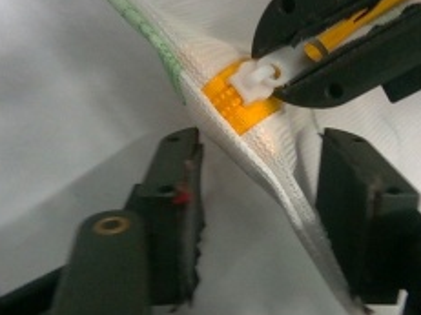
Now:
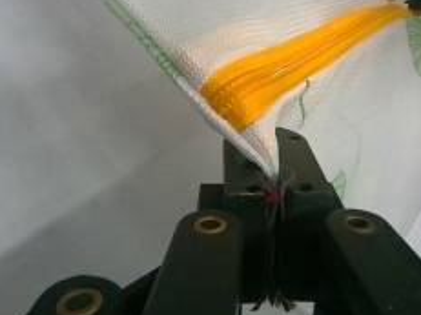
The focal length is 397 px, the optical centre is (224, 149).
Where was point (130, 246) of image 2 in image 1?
hidden
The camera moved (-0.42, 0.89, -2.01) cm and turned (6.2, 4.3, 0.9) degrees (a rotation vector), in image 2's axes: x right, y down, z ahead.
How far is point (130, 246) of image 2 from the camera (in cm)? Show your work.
Match in image 1: hidden, so can't triangulate
Depth by eye ≈ 12.4 cm
